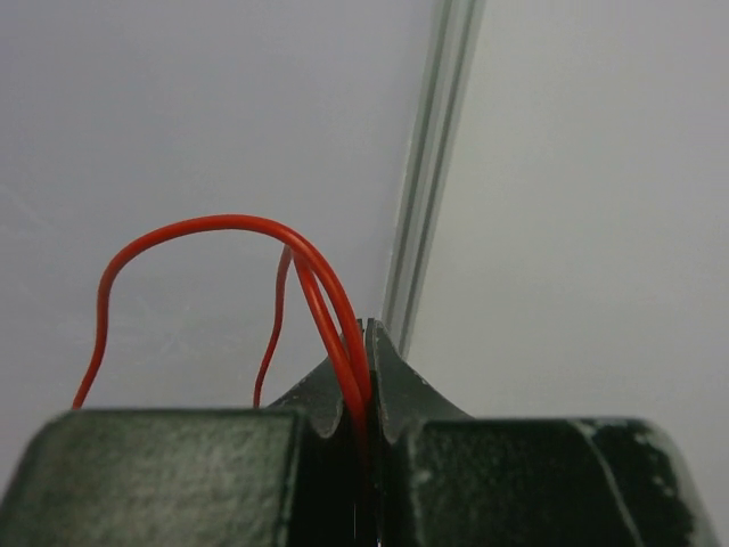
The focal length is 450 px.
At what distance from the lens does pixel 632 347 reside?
0.340m

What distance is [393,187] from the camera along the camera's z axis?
0.456 metres

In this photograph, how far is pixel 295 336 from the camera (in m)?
0.468

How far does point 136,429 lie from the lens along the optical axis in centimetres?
3.3

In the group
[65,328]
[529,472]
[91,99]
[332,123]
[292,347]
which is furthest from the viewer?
[292,347]

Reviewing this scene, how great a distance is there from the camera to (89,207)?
11.86 inches

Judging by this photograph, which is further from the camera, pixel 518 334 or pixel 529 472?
pixel 518 334

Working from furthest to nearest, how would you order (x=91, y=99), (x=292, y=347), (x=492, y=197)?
(x=292, y=347) → (x=492, y=197) → (x=91, y=99)

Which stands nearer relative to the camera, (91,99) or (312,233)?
(91,99)

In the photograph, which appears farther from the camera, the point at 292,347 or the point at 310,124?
the point at 292,347

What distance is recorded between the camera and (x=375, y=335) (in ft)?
0.407

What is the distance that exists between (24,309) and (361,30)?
0.327m

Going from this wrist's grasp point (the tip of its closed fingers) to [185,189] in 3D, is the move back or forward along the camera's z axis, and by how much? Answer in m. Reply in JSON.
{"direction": "forward", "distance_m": 0.185}

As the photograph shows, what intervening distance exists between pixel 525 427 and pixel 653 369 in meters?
0.364

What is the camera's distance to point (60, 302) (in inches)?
12.45

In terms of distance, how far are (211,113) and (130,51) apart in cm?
6.1

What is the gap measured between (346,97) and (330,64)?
1.21 inches

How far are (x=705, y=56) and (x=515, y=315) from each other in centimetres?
23.8

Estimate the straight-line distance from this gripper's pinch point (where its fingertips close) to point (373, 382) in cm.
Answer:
5.7

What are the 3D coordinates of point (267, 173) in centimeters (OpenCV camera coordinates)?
(-8.6, -8.4, 36.8)

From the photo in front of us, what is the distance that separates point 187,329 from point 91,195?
13.9 centimetres

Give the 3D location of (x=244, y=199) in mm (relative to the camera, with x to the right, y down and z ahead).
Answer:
(-104, -62, 366)

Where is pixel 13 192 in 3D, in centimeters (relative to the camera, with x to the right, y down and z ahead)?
(-22.1, -5.1, 27.3)

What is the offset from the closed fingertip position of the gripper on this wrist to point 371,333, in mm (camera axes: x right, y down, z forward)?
(2, -2, -21)

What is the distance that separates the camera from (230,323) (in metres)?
0.411

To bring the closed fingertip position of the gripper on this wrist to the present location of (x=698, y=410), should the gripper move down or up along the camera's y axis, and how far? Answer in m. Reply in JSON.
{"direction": "down", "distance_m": 0.077}

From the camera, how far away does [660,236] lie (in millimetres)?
312
